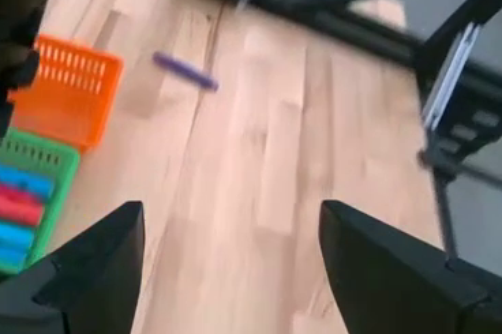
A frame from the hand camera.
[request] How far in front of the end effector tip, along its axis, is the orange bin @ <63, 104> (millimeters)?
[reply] Approximately 360 millimeters.
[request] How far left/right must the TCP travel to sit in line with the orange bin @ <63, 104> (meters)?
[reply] Roughly 0.153 meters to the left for the orange bin @ <63, 104>.
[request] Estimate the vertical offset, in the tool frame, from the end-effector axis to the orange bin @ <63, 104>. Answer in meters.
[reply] The up/down move of the end effector in its own frame that lines it up with the orange bin @ <63, 104> is 0.062 meters down.
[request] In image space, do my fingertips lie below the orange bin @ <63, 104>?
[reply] Yes.
